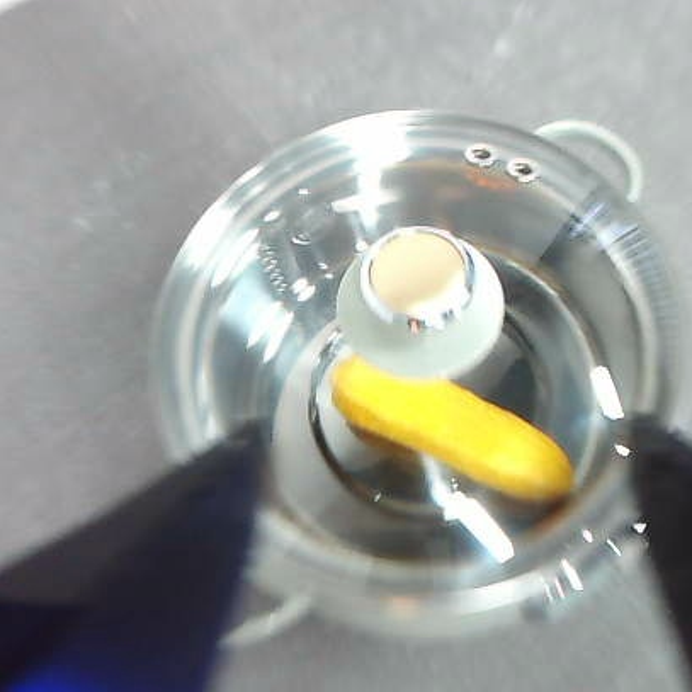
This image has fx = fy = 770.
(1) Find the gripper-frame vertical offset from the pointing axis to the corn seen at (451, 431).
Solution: 128 millimetres down
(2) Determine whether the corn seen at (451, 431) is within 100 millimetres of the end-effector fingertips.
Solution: no
